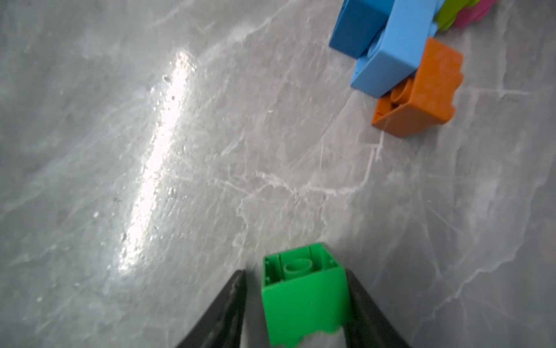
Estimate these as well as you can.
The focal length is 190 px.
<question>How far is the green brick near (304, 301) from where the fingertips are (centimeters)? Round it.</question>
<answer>3 centimeters</answer>
